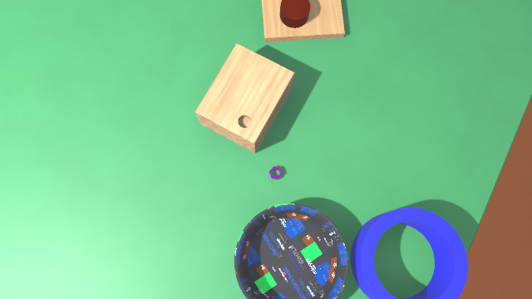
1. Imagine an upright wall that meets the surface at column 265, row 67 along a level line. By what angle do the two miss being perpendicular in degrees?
0
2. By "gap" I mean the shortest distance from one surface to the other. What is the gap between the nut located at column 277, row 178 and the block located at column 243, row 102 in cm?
2.5
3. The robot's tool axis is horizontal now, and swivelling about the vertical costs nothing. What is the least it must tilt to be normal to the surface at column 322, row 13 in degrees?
90
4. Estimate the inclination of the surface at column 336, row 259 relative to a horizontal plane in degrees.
65
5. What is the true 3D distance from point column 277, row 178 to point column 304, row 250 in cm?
8.1
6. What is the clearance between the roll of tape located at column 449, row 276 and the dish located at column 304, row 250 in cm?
0.9
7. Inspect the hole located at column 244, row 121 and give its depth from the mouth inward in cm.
0.7
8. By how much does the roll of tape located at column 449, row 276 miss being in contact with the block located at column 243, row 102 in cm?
13.9
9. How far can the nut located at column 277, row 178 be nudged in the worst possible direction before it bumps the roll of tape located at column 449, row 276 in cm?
10.1
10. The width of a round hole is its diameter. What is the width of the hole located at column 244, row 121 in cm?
1.4
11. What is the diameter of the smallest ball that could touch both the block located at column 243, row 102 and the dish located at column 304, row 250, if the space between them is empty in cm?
6.5
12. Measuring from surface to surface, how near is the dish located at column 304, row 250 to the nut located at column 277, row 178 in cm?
3.5
